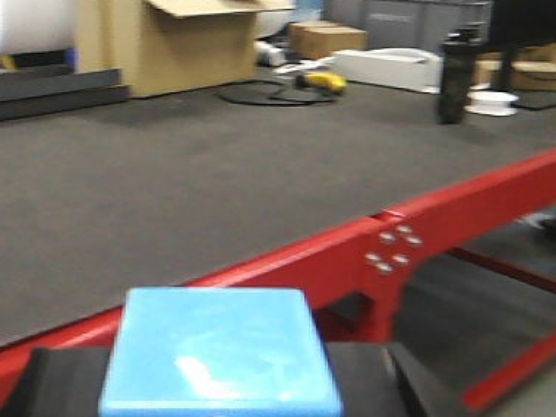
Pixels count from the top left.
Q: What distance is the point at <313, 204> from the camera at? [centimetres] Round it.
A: 109 cm.
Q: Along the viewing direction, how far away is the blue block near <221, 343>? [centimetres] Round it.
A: 11 cm.
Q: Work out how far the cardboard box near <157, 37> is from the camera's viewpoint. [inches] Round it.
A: 66 in.
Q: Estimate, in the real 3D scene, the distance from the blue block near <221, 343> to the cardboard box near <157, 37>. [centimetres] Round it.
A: 165 cm.
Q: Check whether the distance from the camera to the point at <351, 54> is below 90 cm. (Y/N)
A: N.
